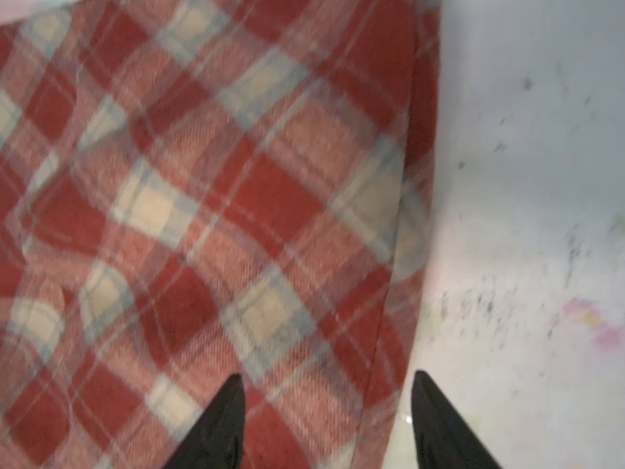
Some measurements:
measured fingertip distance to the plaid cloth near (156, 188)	0.172 m.
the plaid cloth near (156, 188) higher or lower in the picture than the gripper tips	Higher.
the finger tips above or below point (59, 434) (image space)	Above.
